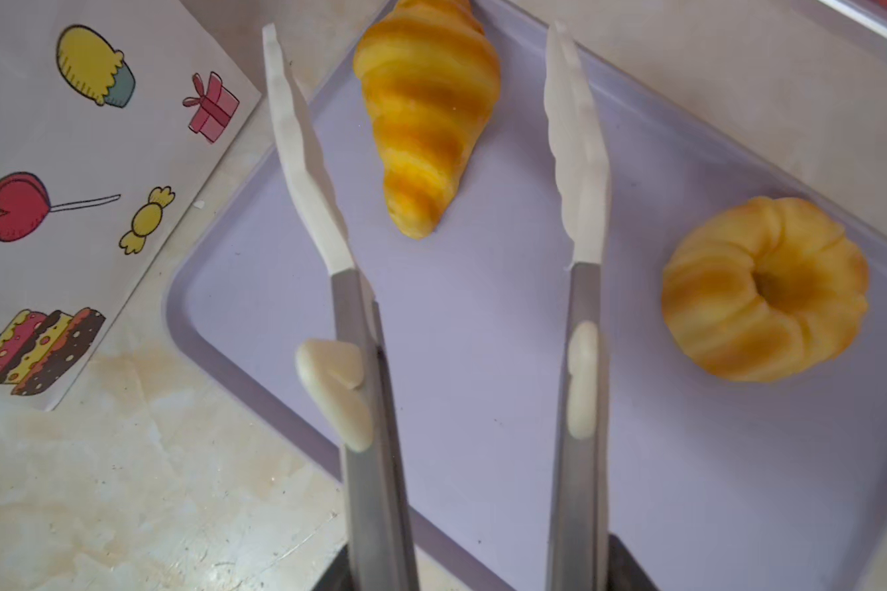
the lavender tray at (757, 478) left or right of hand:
right
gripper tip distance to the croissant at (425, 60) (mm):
235
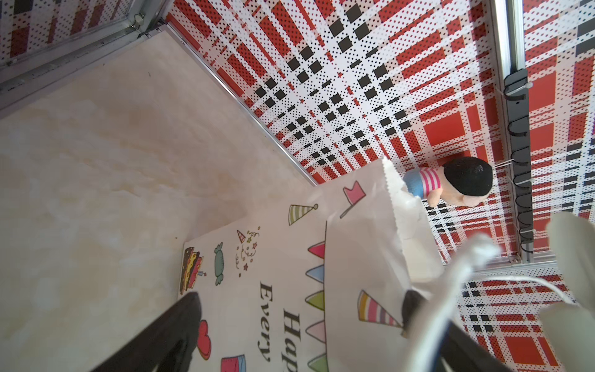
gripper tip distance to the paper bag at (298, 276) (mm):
36
